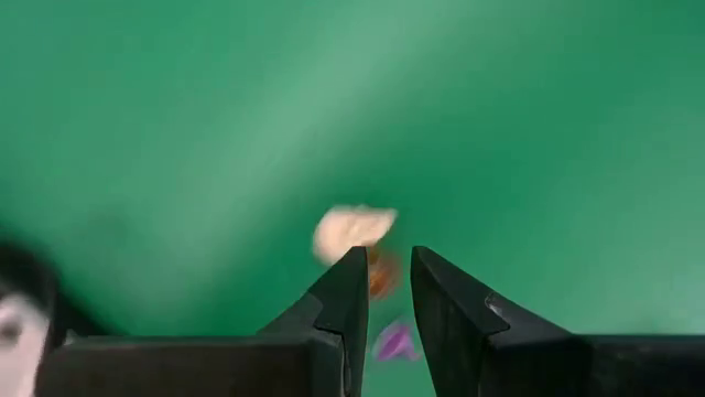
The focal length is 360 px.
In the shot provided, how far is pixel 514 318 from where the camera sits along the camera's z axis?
6.3 centimetres

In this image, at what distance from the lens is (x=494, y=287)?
0.16 m

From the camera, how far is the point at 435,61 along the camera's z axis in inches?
5.71

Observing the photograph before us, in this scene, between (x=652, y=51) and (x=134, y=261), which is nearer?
(x=134, y=261)

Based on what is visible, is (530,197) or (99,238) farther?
(530,197)

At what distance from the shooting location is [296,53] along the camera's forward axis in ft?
0.45

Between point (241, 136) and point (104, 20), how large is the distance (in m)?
0.06

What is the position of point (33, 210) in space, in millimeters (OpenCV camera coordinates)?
(-117, 3, 128)

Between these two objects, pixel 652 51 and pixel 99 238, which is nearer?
pixel 99 238

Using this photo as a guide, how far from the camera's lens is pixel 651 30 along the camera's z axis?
0.522ft

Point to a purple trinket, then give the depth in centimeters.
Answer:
(394, 340), 14.9 centimeters

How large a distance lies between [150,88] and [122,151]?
2.5 centimetres

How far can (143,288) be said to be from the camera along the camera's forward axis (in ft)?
0.44

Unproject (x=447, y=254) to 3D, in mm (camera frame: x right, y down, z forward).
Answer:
(39, 22, 152)

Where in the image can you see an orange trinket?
(382, 276)

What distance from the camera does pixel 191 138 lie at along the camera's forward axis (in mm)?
133

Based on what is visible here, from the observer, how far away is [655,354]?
0.04 metres

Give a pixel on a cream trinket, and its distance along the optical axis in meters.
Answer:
(353, 231), 0.143 meters

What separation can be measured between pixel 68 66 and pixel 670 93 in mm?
250

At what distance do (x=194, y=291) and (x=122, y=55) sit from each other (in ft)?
0.30
